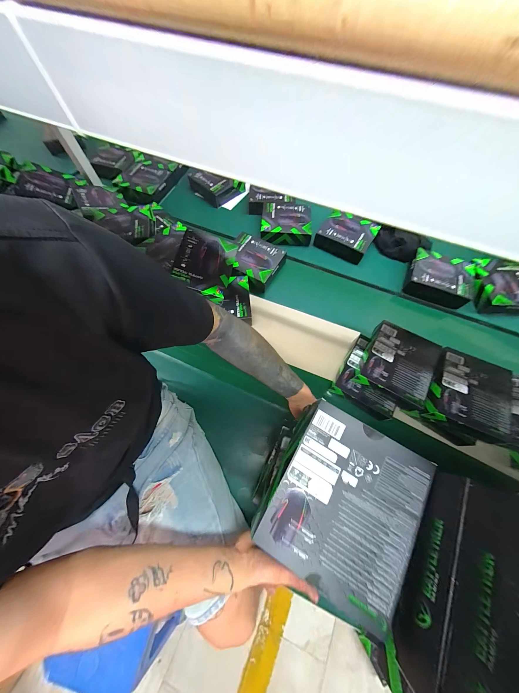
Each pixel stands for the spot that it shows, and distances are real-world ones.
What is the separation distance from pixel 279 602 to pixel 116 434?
1.229 meters

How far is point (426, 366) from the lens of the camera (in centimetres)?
54.5

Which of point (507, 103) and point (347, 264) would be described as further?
point (347, 264)

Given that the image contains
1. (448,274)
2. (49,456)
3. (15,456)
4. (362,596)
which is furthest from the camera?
(448,274)

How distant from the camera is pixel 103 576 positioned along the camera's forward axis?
0.278 meters

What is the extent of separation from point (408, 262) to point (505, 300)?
0.936 feet

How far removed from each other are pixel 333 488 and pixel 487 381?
531 millimetres

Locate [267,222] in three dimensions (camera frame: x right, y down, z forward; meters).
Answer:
(0.027, -0.426, 0.766)

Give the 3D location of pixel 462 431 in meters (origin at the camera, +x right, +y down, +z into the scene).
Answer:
(0.482, 0.201, 0.525)

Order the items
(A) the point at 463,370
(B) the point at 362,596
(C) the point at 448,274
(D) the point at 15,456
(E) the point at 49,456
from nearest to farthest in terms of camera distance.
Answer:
(D) the point at 15,456 < (E) the point at 49,456 < (B) the point at 362,596 < (A) the point at 463,370 < (C) the point at 448,274

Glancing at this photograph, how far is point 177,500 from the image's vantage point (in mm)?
406

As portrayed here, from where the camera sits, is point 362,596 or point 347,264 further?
point 347,264

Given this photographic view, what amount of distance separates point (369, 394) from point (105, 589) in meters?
0.581

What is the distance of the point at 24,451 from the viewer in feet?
0.583

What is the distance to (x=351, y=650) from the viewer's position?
0.887 meters

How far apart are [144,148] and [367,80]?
109 millimetres

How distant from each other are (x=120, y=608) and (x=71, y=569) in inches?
3.00

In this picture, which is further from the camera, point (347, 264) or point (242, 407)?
point (347, 264)

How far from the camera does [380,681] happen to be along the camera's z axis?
86.2 centimetres

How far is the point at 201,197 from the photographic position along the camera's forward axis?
89.6cm

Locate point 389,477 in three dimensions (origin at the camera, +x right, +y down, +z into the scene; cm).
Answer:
(15.9, 16.0, 27.0)

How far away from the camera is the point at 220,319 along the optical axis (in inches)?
14.09

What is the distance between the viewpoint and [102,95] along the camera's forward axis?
0.333ft
